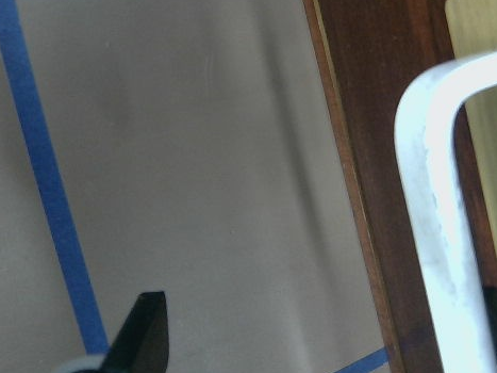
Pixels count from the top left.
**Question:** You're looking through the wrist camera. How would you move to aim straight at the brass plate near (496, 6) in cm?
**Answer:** Shift 5.1 centimetres to the right and 9.2 centimetres up.

